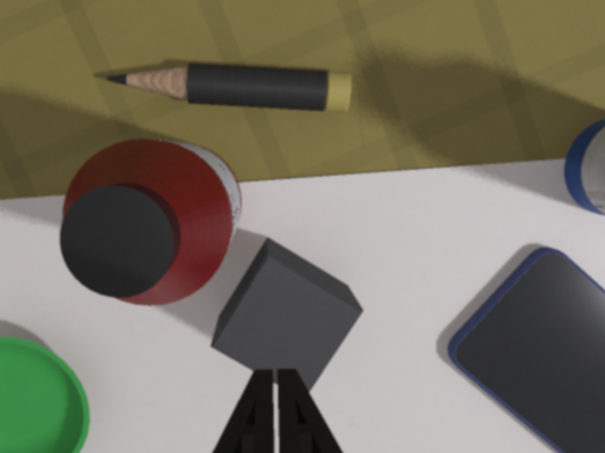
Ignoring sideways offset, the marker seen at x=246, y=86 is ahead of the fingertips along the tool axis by 14 centimeters.
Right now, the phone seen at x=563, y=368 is 22 centimeters from the gripper tips.
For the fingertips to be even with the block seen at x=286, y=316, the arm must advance 11 centimeters.
